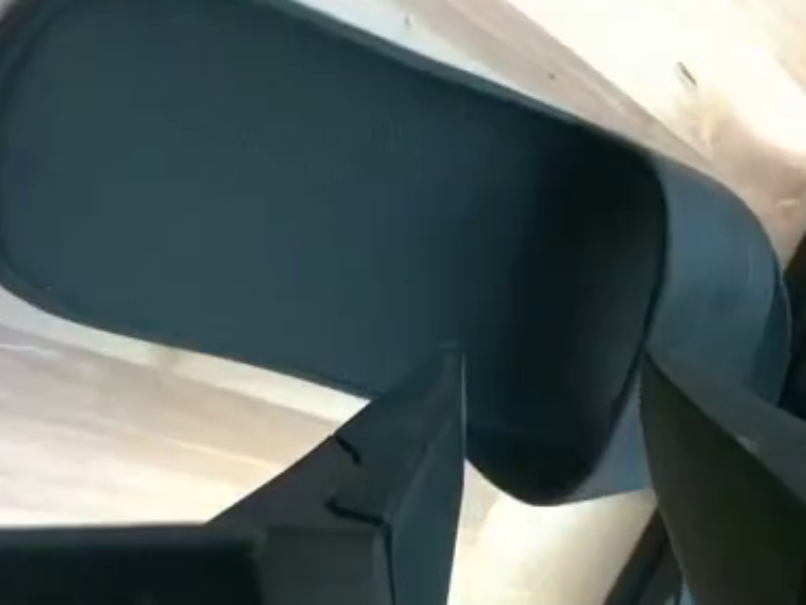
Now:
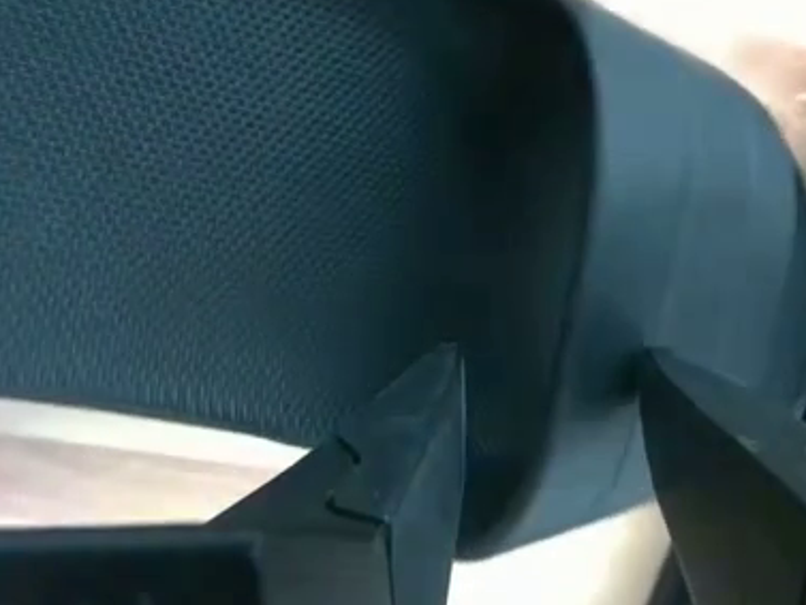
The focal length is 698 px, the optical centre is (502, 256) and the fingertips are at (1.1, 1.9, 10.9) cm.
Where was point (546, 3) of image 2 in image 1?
[632, 152]
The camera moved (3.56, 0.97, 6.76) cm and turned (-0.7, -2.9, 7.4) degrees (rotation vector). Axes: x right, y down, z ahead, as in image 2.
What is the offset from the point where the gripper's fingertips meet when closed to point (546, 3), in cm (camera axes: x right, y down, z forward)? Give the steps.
Match in image 1: (632, 152)
Lens distortion: small
With the camera's turn undone = (632, 152) rotated by (0.7, 2.9, -7.4) degrees = (654, 124)
Disparity in y = 124 - 3 = 121 px
Pixels from centre = 124 - 256 = -132 px
Depth = (focal length × move down - pixels from centre × move ahead) / disparity = (698 × 0.97 - (-132) × 6.76) / 121 = (677.06 - (-892.32)) / 121 = 1569.38 / 121 = 13.0 cm
Right of the camera = (x - centre x) × depth / focal length = (546 - 502) × 13.0 / 698 = 0.8 cm
Down from the camera = (y - centre y) × depth / focal length = (3 - 256) × 13.0 / 698 = -4.7 cm
Offset = (right, down, depth) - fingertips = (0.8, -4.7, 13.0) - (1.1, 1.9, 10.9) = (-0.3, -6.6, 2.1) cm
Would closing now pinch that exact spot? no
